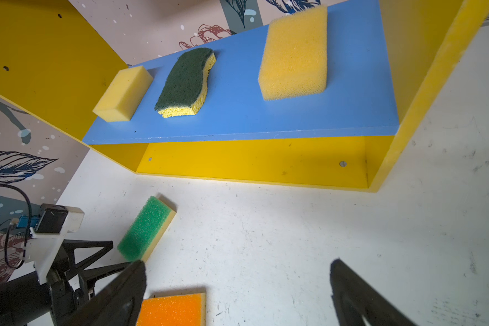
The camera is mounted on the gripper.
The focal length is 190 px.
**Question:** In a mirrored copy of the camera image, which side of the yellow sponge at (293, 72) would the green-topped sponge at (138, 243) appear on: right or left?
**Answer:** right

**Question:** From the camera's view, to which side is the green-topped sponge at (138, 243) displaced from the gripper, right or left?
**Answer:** left

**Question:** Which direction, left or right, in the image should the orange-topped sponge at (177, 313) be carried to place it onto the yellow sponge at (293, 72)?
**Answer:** right

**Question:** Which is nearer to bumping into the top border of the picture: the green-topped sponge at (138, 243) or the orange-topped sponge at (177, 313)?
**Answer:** the green-topped sponge

